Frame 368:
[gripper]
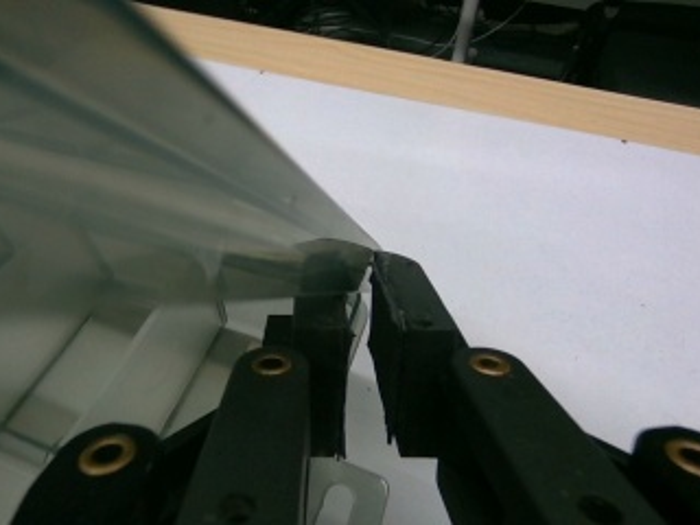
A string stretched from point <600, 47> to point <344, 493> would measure 79.6 centimeters.
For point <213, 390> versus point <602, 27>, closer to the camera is point <213, 390>.
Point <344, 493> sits 12.5 centimeters from the camera.
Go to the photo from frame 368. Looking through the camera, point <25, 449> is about 13.6 centimeters away.
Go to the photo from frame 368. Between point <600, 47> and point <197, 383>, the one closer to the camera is point <197, 383>.
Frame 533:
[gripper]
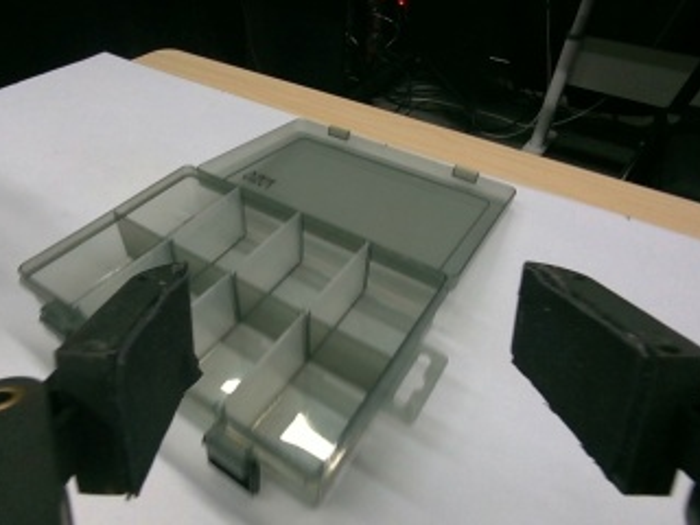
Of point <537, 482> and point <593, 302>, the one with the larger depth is point <537, 482>.
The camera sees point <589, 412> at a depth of 7.6 centimeters.
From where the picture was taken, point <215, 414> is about 18.7 centimeters away.
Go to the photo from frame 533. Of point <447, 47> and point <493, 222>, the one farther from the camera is point <447, 47>.
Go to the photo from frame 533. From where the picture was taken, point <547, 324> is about 8.6 centimeters away.
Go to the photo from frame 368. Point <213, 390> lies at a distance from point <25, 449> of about 5.9 centimeters.
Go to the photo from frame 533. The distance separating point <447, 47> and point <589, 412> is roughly 216.1 centimeters.
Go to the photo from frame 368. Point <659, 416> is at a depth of 15.6 centimeters.
